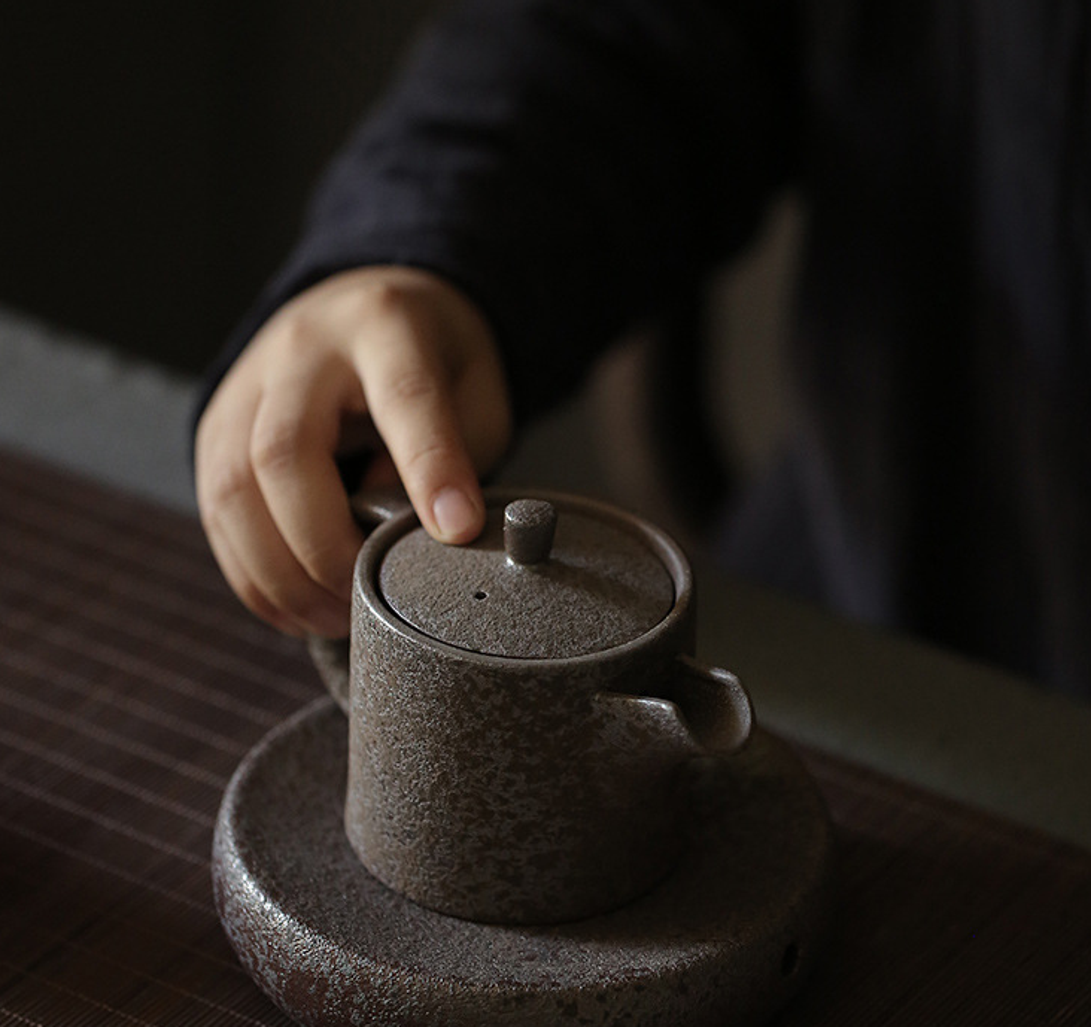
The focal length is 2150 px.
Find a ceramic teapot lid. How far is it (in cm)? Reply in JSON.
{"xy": [531, 583], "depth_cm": 51.3}
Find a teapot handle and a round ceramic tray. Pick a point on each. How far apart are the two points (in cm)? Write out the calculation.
Teapot handle: at (337, 647), depth ~ 57.7 cm
Round ceramic tray: at (522, 972), depth ~ 51.4 cm
Offset across the image ~ 8.9 cm
Depth offset = 57.7 - 51.4 = 6.3 cm
Straight-line distance = sqrt(offset across the image**2 + depth offset**2) = sqrt(8.9**2 + 6.3**2) = 10.9 cm
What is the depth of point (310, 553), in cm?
56.8
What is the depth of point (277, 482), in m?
0.578
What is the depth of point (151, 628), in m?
0.678
